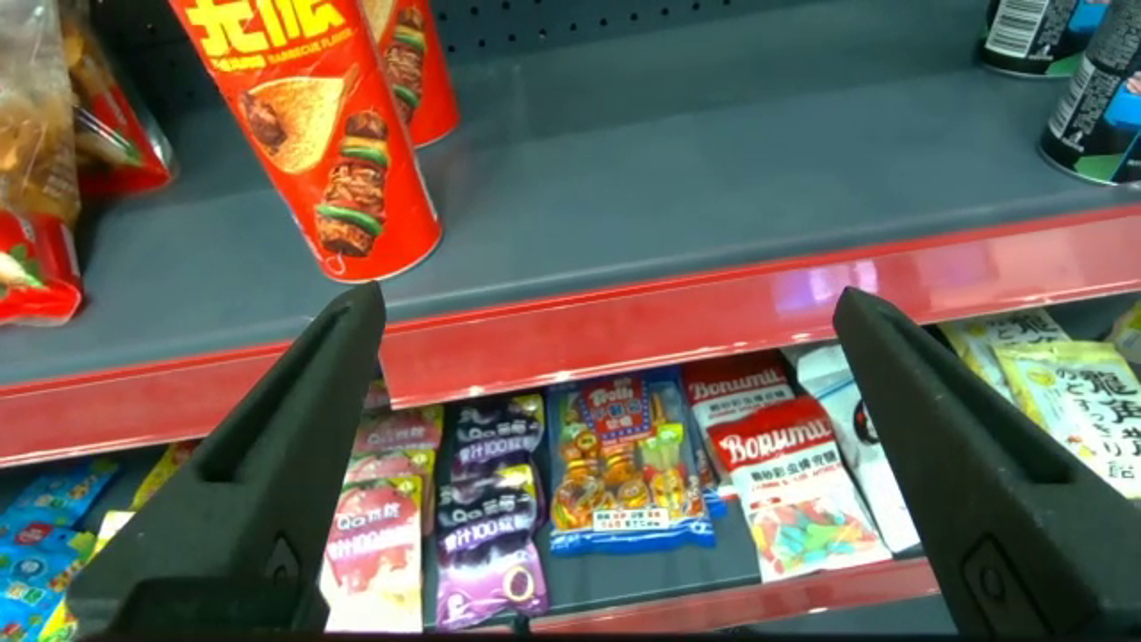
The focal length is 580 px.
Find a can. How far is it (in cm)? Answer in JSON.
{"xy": [287, 52], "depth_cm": 20.5}
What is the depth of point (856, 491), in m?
0.573
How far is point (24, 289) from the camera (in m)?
0.280
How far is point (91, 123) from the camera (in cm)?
34.9
